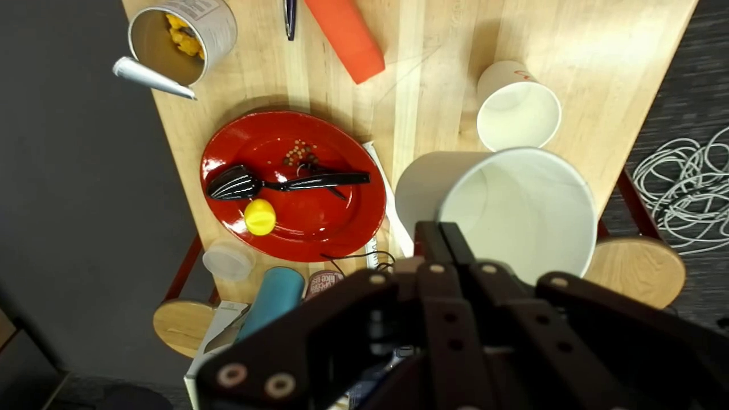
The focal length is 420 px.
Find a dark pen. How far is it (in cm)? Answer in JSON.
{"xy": [289, 19], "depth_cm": 44.1}
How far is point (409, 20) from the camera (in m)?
0.439
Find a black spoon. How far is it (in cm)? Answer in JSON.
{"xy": [236, 185], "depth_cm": 56.5}
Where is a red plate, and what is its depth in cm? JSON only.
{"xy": [327, 225], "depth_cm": 62.7}
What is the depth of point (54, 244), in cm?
233.3
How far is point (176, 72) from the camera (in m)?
0.443
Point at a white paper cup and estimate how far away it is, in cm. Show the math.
Pixel: (512, 194)
Edges: (408, 166), (595, 240)
Size in pixels = sqrt((595 - 408)^2 + (240 - 166)^2) = 201 px
Real size ≈ 10.3 cm
Distance = focal length * real size / size in pixels = 420 * 10.3 / 201 = 21.5 cm
